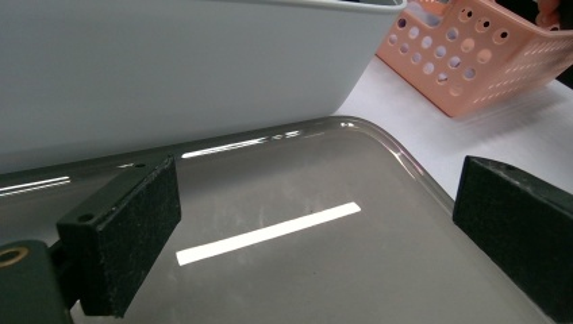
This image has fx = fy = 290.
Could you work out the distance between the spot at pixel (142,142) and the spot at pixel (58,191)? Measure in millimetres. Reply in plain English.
About 35 mm.
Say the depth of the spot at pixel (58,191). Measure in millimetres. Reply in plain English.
112 mm.
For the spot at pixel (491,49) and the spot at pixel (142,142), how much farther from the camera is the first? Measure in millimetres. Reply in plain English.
by 86 mm
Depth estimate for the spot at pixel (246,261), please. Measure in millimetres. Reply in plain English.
Approximately 119 mm.
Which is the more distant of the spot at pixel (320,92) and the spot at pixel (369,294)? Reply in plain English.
The spot at pixel (320,92).
